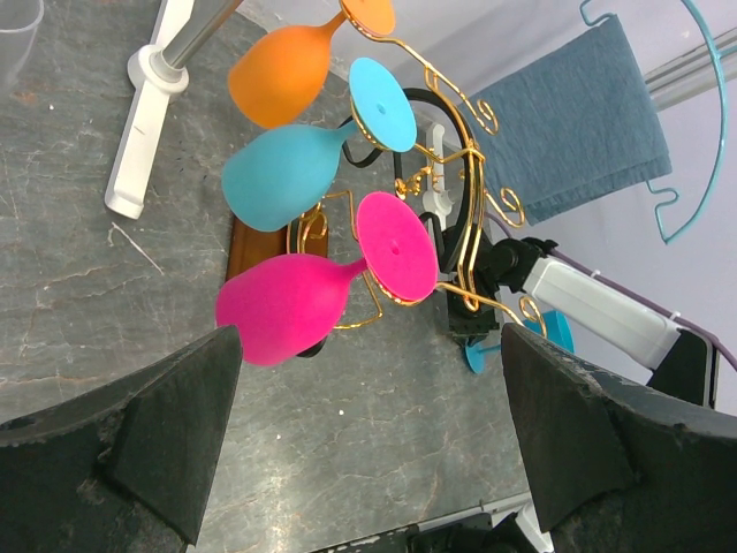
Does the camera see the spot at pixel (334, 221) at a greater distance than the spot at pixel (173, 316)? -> yes
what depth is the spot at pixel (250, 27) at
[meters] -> 0.642 m
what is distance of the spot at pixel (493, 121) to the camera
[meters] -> 0.637 m
